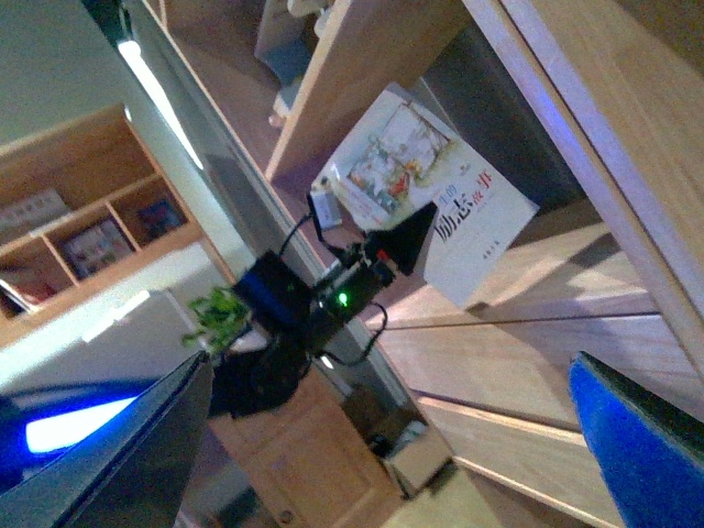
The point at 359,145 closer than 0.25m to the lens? No
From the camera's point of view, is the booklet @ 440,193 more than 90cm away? No
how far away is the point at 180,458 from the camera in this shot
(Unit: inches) 3.3in
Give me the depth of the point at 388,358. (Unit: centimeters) 84.3cm
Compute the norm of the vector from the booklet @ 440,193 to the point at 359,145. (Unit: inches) 3.9in
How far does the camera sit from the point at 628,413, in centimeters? 8.1cm
